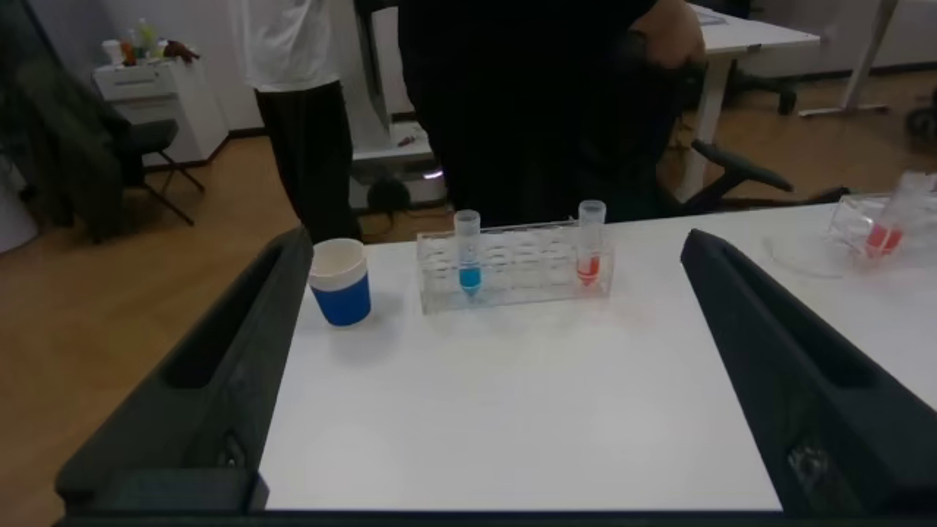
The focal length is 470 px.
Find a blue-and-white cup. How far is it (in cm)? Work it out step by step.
Pixel: (340, 287)
Edges: (334, 239), (343, 325)
Apparent size = sqrt((343 - 334)^2 + (325 - 239)^2) = 86 px
Actual size: about 10.6 cm
Distance from the camera = focal length * actual size / apparent size = 470 * 10.6 / 86 = 57.9 cm
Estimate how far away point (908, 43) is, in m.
3.269
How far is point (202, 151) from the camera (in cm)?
290.3
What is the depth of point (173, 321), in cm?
172.4
